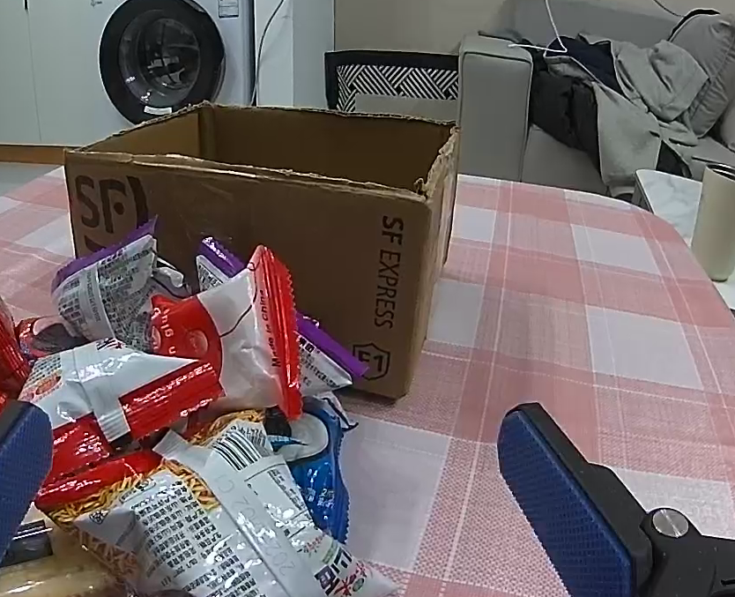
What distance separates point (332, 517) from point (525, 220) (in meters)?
0.45

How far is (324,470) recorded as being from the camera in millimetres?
230

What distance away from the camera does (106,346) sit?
0.21 meters

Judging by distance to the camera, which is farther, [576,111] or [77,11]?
[77,11]

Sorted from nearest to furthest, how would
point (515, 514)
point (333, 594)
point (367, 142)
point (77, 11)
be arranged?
point (333, 594) < point (515, 514) < point (367, 142) < point (77, 11)

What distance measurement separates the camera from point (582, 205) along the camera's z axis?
2.111ft

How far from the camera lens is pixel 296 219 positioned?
0.28 metres

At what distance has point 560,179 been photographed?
1.74m

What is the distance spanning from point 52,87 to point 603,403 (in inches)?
102.38

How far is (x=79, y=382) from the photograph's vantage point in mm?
193

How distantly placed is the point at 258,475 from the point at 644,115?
1878 millimetres

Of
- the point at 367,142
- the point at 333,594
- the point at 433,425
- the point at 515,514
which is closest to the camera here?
the point at 333,594

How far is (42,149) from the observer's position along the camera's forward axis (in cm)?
226.8

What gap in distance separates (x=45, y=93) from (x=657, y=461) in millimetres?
2697

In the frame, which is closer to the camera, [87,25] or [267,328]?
[267,328]

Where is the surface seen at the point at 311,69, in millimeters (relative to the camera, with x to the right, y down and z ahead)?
(-220, -986, 2184)

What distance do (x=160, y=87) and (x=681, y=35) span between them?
7.223 feet

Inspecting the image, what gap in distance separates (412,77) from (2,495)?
2656 millimetres

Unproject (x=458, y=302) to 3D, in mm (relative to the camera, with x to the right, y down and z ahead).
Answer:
(72, 3, 423)

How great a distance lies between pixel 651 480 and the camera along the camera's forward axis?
269 mm

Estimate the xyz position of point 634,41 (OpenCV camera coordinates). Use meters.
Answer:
(1.250, -1.100, 2.023)

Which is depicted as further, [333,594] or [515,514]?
[515,514]

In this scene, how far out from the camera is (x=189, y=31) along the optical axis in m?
1.90
